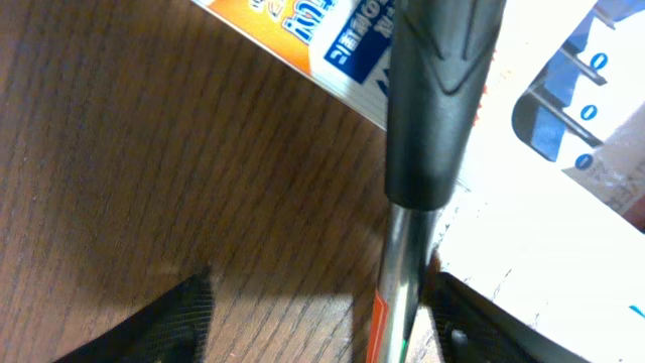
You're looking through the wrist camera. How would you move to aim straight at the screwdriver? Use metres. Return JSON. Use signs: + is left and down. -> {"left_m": -0.018, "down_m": -0.071}
